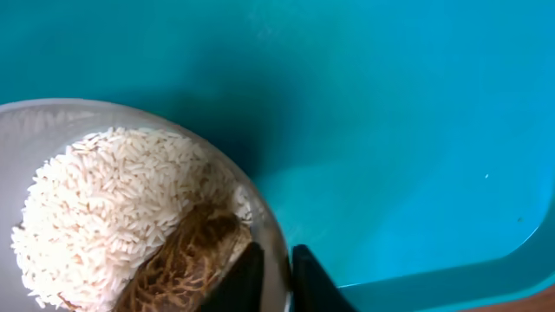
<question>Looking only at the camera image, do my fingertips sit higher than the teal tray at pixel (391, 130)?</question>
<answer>No</answer>
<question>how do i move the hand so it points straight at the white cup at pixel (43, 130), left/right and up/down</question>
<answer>Left 8 centimetres, up 4 centimetres</answer>
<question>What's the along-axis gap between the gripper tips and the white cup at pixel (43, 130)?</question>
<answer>About 2 centimetres</answer>
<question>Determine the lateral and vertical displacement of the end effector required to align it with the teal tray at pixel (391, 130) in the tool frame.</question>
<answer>Right 5 centimetres, up 2 centimetres</answer>
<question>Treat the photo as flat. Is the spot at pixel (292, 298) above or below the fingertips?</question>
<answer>Below</answer>
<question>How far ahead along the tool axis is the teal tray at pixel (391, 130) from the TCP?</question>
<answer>About 5 centimetres</answer>
